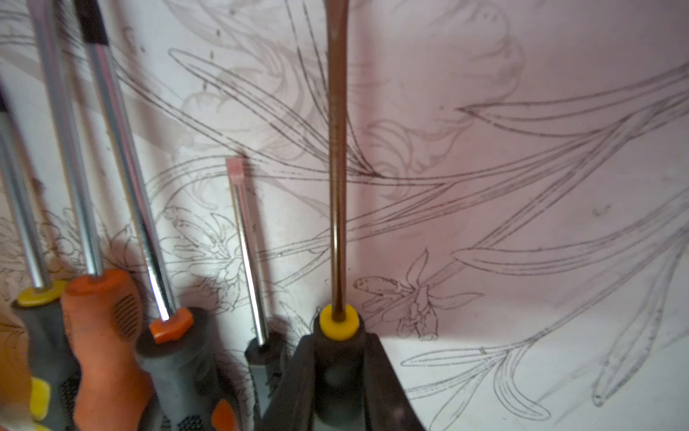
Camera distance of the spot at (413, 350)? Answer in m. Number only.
0.102

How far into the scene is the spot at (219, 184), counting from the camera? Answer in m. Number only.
0.085

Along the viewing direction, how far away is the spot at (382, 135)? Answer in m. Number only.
0.074

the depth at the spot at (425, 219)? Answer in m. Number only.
0.082

